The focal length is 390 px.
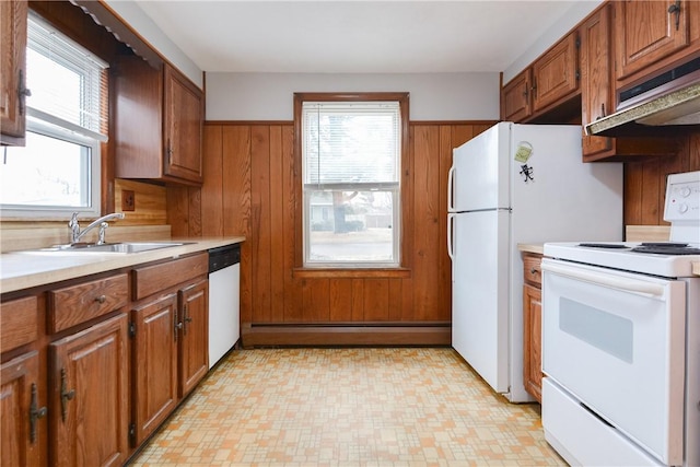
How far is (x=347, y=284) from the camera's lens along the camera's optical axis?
10.8 feet

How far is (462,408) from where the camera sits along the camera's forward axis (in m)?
2.17

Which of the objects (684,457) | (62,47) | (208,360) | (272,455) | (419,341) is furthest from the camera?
(419,341)

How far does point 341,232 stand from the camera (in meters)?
3.34

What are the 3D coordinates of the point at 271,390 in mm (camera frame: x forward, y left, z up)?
(2396, 480, -967)

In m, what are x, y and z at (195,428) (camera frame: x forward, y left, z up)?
(1.97, 0.78, -0.98)

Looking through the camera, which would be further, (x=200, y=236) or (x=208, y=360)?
(x=200, y=236)

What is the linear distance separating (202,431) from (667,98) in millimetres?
2418

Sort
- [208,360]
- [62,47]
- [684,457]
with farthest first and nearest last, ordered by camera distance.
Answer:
1. [208,360]
2. [62,47]
3. [684,457]

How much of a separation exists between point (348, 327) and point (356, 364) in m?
0.46

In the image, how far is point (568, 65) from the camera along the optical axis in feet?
7.52

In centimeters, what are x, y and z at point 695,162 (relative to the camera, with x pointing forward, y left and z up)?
(183, -162, 33)

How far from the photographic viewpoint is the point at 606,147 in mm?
1957

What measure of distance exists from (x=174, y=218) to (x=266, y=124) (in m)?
1.10

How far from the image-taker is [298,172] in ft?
10.7

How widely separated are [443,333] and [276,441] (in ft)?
5.76

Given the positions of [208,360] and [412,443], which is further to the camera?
[208,360]

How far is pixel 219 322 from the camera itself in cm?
270

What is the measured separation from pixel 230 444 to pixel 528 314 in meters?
1.66

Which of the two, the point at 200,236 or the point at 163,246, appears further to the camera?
the point at 200,236

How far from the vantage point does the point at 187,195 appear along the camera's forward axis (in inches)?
128

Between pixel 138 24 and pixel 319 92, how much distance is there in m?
1.39

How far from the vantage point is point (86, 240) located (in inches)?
87.1
